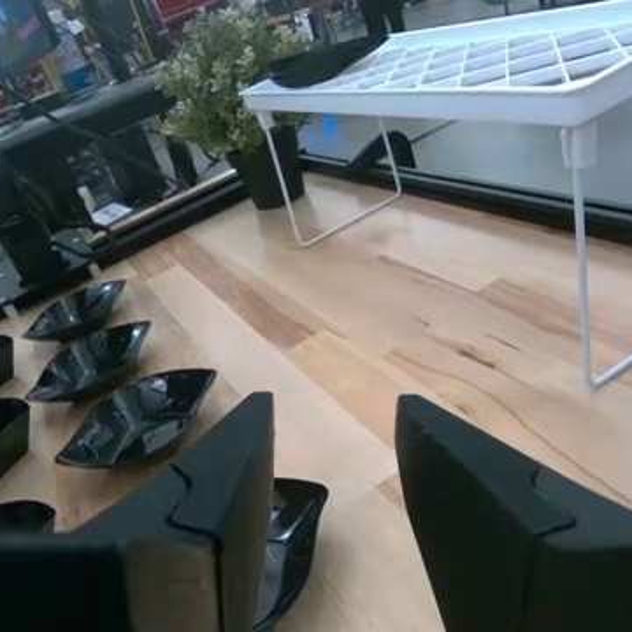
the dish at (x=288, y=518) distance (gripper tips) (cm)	16.4
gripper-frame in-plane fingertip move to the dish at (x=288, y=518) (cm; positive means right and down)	[-0.7, 11.9]
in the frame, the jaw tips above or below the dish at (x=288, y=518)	above
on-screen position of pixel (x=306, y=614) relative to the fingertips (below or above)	below
